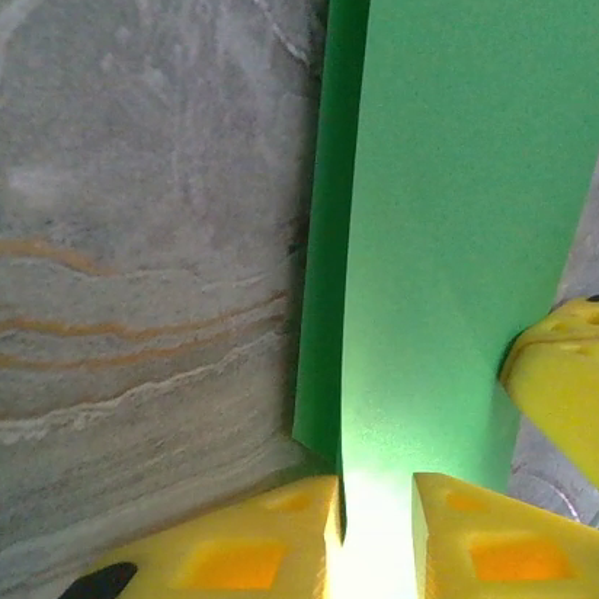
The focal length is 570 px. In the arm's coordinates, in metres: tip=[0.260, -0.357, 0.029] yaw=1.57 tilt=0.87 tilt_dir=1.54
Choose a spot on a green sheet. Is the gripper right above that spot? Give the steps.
Green sheet: at (499, 41)
Spot straight below the gripper: (321, 469)
Offset right in the picture ≈ 0.043 m
Offset up in the picture ≈ 0.067 m
Picture right, in the arm's axes = (cos(yaw), sin(yaw)) = (cos(1.57), sin(1.57)) = (0.001, 1.000)
Picture up, in the arm's axes = (-sin(yaw), cos(yaw)) = (-1.000, 0.001)
Move = offset right * picture right + offset up * picture up = 0.043 * (0.001, 1.000) + 0.067 * (-1.000, 0.001) = (-0.067, 0.043) m
New position = tip + move = (0.260, -0.357) + (-0.067, 0.043) = (0.193, -0.314) m
Length of the move = sqrt((-0.067)^2 + 0.043^2) = 0.080 m
Lined up (within 0.02 m)? 0.080 >= 0.02, so no
